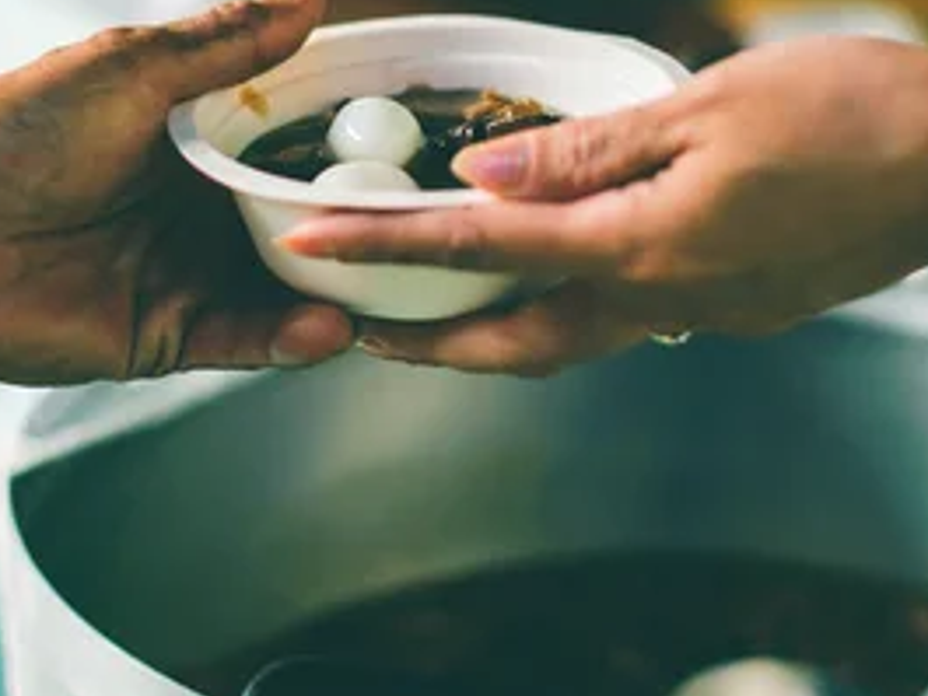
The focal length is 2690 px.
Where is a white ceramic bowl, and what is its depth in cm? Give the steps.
Position in the image: (393, 71)
Edge pixels: (236, 197), (646, 47)
Apparent size = √((646 - 236)² + (197 - 47)²) = 437 px
Physical size ≈ 10.8 cm
Distance = focal length · physical size / apparent size = 2690 · 10.8 / 437 = 66.5 cm
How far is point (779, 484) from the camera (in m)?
0.786
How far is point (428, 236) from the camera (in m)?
0.602
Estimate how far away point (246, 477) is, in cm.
74.3
